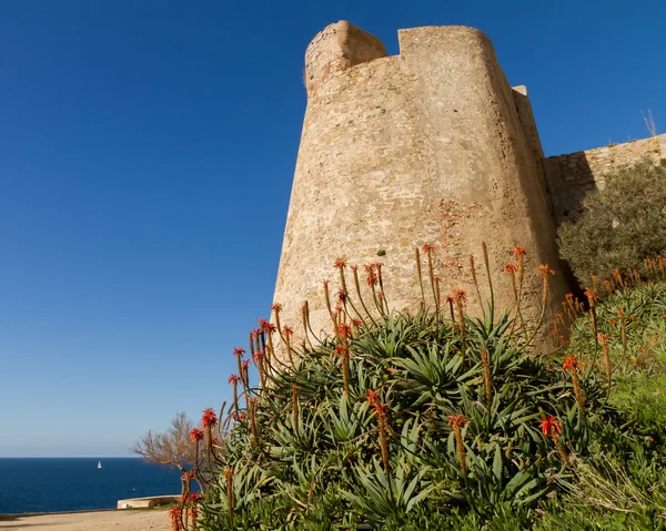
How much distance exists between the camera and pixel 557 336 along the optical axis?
9797 mm

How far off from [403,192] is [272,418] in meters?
6.87

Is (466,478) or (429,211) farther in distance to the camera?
(429,211)

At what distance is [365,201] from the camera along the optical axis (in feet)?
35.8

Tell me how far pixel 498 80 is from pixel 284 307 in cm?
768

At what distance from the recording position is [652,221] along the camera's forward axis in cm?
1094

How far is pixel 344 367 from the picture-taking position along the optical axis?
4.08 metres

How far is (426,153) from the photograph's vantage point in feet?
36.3

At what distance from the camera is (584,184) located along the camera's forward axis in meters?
13.3

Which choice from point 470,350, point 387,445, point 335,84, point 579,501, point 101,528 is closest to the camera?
point 579,501

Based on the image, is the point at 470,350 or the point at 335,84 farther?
the point at 335,84

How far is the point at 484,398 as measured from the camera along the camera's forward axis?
4.17 m

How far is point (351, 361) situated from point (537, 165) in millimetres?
10650

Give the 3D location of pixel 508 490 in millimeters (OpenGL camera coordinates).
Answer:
(1204, -1542, -3453)

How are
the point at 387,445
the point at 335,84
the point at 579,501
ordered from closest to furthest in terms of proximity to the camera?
the point at 579,501
the point at 387,445
the point at 335,84

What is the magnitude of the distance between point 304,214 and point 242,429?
7135mm

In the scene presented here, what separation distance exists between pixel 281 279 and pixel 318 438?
772 centimetres

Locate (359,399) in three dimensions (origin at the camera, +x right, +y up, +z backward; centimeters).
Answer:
(23, -121, -453)

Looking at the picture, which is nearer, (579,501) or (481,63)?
(579,501)

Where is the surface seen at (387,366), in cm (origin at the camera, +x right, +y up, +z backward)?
(53, -97, -485)

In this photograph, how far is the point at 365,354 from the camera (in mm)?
5066

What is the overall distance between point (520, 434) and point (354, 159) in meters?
8.47

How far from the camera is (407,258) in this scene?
1028 cm
